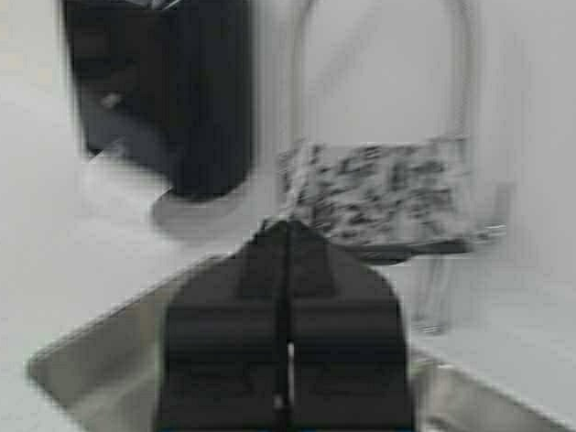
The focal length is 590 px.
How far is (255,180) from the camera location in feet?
3.23

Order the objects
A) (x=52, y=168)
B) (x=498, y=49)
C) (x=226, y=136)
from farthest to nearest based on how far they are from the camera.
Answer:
(x=52, y=168), (x=226, y=136), (x=498, y=49)

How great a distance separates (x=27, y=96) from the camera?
55.03 inches

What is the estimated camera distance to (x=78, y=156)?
1.22m

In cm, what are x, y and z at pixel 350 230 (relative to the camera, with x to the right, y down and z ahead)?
(7.2, 1.7, 68.4)

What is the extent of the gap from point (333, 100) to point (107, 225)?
44.8 centimetres

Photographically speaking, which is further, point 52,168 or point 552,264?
point 52,168

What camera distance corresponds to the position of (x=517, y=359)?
752 mm

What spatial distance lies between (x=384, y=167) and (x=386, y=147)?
0.03m

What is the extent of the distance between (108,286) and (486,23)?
61.9 cm

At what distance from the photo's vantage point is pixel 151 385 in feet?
2.84

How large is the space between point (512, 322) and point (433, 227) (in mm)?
195

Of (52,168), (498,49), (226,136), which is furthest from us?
(52,168)

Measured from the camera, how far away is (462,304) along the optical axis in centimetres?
79.4

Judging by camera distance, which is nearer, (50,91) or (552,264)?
(552,264)

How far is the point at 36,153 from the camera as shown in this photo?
123.2 cm

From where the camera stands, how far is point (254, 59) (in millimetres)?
875

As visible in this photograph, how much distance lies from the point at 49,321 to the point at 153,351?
0.16 meters

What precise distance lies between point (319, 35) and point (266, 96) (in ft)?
0.48

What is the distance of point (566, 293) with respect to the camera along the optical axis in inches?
27.28

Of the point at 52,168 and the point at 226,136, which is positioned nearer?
the point at 226,136

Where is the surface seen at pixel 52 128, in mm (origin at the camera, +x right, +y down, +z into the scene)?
(-534, -199, 1343)

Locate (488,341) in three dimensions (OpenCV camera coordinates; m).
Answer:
(0.268, 0.169, 0.778)
